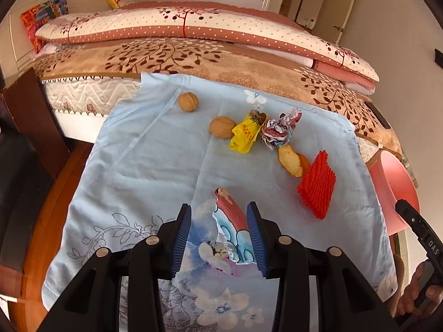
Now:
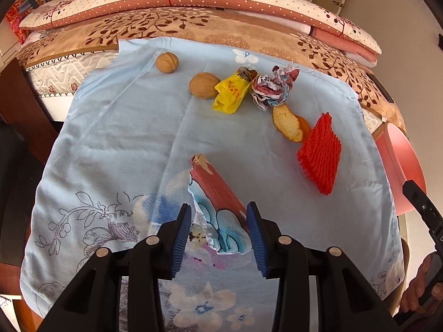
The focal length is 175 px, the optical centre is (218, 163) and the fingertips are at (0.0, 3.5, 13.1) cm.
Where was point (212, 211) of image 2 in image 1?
[233, 232]
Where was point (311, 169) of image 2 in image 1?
[308, 199]
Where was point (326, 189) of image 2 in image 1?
[321, 215]
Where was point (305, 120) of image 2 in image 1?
[305, 158]
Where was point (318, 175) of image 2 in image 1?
[314, 203]
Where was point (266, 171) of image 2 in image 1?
[272, 201]
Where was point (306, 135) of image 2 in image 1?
[305, 171]
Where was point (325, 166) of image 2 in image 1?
[321, 196]
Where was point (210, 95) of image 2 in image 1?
[227, 136]
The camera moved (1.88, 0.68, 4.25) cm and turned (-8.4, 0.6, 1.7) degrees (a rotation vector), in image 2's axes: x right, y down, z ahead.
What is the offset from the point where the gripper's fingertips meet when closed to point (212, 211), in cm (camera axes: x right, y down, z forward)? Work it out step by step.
In image 1: (233, 232)
Lens distortion: too large to triangulate
Estimated depth ~ 12.2 cm
Right of the camera ~ -0.4 cm
Down from the camera ~ 3.5 cm
Offset = (right, down, depth) - fingertips = (-0.4, 3.5, 12.2) - (0.0, 3.5, 13.1) = (-0.4, 0.0, -0.9) cm
Between the fingers? yes
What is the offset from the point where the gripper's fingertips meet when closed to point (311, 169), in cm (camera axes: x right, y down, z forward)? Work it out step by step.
In image 1: (308, 199)
Lens distortion: too large to triangulate
Estimated depth ~ 15.9 cm
Right of the camera ~ 9.4 cm
Down from the camera ~ 0.6 cm
Offset = (right, down, depth) - fingertips = (9.4, 0.6, 15.9) - (0.0, 3.5, 13.1) = (9.4, -2.9, 2.8) cm
Between the fingers? no
